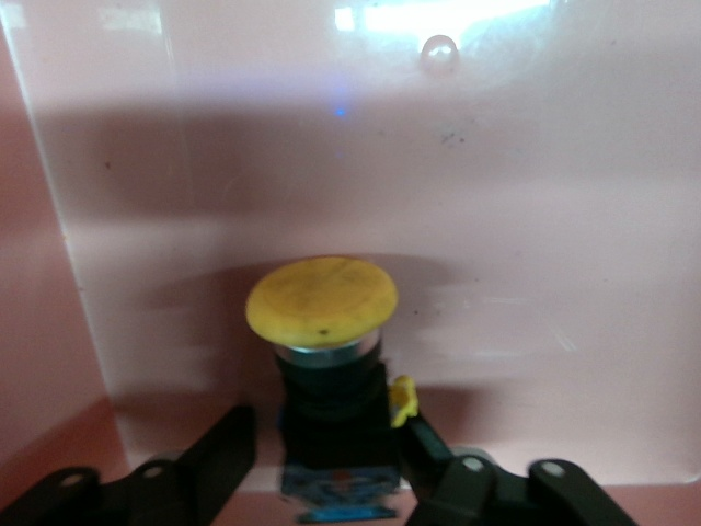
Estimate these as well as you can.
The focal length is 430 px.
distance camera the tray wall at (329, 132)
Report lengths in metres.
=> Approximately 0.117 m.
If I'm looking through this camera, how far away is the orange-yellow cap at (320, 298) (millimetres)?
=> 111 mm from the camera.
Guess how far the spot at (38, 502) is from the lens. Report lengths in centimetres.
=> It's about 9.7 cm away.
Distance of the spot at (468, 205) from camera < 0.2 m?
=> Yes
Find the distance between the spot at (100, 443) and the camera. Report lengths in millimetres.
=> The camera is 152 mm from the spot at (100, 443).
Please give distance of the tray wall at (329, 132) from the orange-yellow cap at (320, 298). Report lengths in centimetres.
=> Around 4.6 cm.
